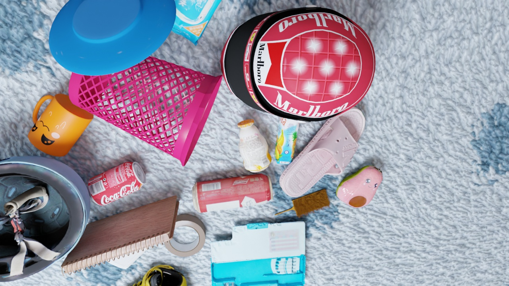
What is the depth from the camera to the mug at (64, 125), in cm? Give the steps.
Edges: (68, 96), (32, 144)
Real size parallel to the image plane: about 11.7 cm
Size in pixels = sqrt((68 - 32)^2 + (144 - 96)^2) = 60 px
Focal length: about 360 px
Distance from the camera = focal length * real size / size in pixels = 360 * 11.7 / 60 = 70.2 cm
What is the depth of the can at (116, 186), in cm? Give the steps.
Edges: (90, 194), (143, 170)
Real size parallel to the image plane: about 12.2 cm
Size in pixels = sqrt((143 - 90)^2 + (194 - 170)^2) = 58 px
Distance from the camera = focal length * real size / size in pixels = 360 * 12.2 / 58 = 75.7 cm
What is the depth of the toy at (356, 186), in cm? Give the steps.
Edges: (371, 165), (348, 205)
Real size parallel to the image plane: about 10.4 cm
Size in pixels = sqrt((371 - 348)^2 + (205 - 165)^2) = 46 px
Distance from the camera = focal length * real size / size in pixels = 360 * 10.4 / 46 = 81.4 cm
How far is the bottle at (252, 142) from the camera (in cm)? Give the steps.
Edges: (244, 120), (261, 171)
Real size parallel to the image plane: about 11.4 cm
Size in pixels = sqrt((261 - 244)^2 + (171 - 120)^2) = 54 px
Distance from the camera = focal length * real size / size in pixels = 360 * 11.4 / 54 = 76.0 cm
